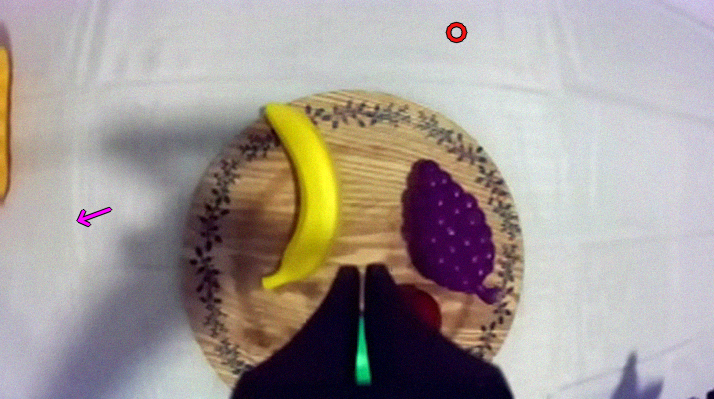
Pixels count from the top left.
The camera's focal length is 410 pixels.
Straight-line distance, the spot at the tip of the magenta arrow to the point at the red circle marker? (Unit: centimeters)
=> Approximately 44.2 cm.
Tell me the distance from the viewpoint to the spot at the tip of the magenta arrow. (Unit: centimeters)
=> Approximately 33.3 cm.
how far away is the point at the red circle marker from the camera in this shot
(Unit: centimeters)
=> Approximately 42.1 cm.
